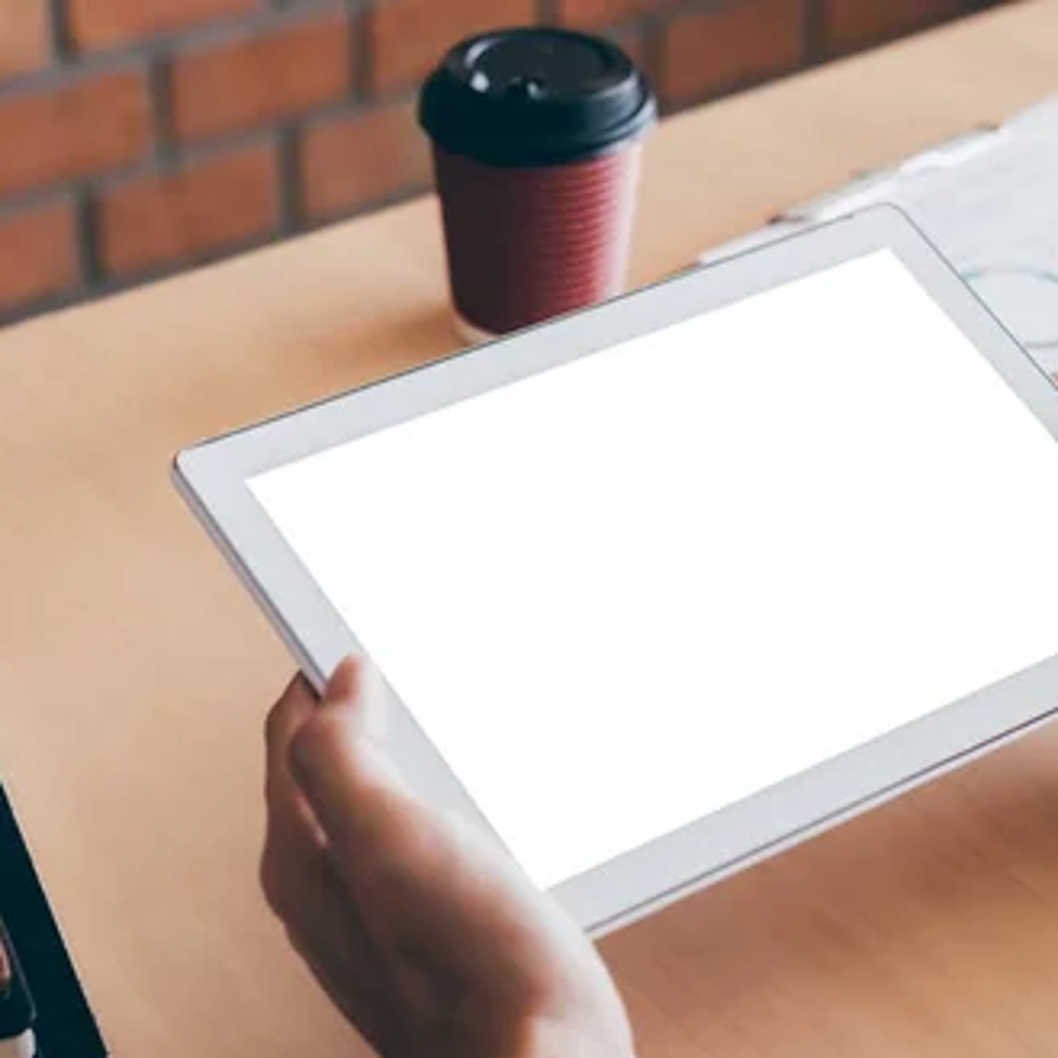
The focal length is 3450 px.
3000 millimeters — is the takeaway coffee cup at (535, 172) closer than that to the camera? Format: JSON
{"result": true}

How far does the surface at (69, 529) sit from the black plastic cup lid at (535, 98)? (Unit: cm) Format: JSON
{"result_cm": 24.1}

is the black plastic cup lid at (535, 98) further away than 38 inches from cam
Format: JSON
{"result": true}

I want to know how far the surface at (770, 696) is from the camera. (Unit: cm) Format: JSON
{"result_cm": 112.1}

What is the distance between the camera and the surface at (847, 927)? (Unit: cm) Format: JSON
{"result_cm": 116.7}

